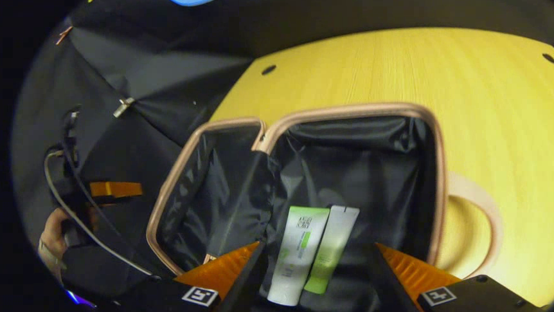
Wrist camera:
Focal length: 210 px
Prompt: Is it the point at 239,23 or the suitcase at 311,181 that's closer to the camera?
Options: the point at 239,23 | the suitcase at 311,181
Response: the suitcase at 311,181

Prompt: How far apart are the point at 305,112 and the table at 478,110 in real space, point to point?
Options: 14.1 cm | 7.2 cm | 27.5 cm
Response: 27.5 cm

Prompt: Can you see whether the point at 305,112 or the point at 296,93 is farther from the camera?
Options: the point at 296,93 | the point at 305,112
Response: the point at 296,93

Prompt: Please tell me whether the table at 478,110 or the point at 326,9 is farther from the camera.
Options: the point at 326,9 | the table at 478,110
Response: the point at 326,9

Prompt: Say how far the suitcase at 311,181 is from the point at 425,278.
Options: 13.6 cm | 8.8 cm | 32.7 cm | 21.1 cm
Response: 21.1 cm

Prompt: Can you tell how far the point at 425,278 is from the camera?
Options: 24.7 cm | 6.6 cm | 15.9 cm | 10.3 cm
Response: 6.6 cm

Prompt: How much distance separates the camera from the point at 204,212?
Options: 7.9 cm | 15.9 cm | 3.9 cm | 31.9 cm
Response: 31.9 cm

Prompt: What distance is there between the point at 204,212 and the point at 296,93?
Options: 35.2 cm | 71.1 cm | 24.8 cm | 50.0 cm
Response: 35.2 cm

